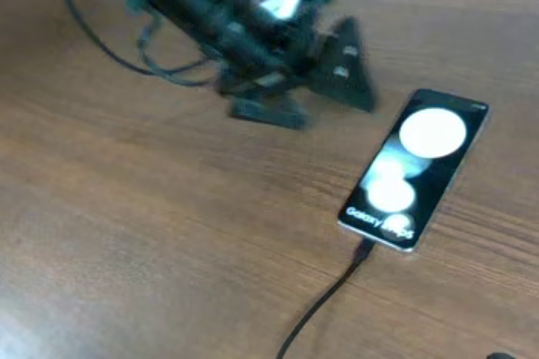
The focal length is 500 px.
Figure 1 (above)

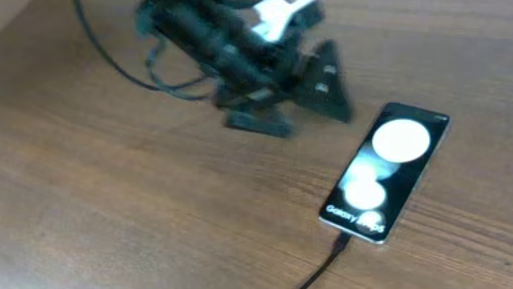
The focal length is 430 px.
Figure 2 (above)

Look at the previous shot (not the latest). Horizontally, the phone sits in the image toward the right.
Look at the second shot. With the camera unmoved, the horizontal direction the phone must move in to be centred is left.
